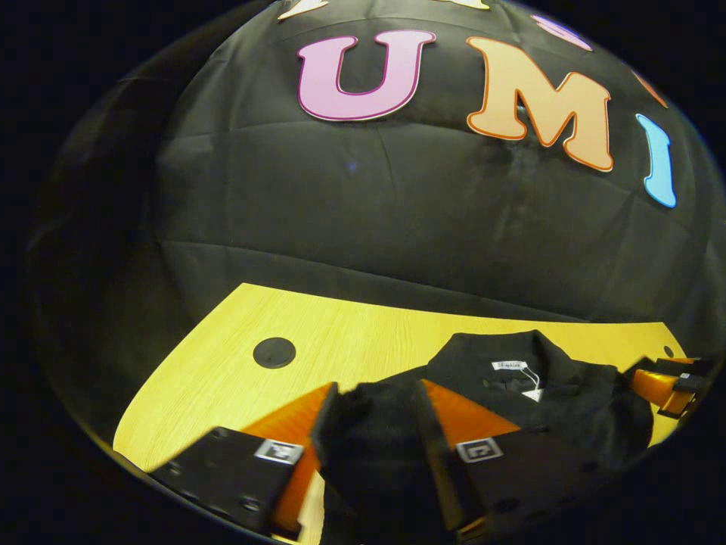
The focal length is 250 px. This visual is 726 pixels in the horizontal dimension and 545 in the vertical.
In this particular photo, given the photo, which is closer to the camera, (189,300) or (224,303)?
(224,303)

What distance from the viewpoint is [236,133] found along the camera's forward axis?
0.40m

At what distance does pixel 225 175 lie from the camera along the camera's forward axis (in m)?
0.43

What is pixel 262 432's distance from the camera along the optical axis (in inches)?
2.74

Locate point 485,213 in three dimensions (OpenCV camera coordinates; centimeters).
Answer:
(21.9, -12.1, 37.9)

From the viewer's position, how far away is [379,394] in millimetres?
197

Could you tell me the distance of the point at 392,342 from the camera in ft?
0.88

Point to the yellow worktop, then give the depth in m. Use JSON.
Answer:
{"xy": [228, 386], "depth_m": 0.184}

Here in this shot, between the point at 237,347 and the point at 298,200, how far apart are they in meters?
0.33

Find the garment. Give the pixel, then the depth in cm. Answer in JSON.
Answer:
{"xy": [561, 401], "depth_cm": 15.0}

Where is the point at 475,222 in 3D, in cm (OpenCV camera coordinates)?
(20.2, -10.3, 39.1)

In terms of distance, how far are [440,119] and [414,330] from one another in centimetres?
39.5

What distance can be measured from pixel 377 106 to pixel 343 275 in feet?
1.29

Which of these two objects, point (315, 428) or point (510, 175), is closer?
point (315, 428)

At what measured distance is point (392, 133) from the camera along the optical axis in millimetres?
361

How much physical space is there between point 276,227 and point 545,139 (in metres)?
0.57

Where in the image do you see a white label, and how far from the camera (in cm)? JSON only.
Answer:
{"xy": [510, 365], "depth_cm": 22.0}

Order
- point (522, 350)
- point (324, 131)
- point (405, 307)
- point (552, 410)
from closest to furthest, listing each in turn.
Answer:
point (552, 410)
point (522, 350)
point (324, 131)
point (405, 307)

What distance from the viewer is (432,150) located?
0.36 metres

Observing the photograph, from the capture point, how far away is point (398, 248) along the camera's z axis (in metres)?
0.45
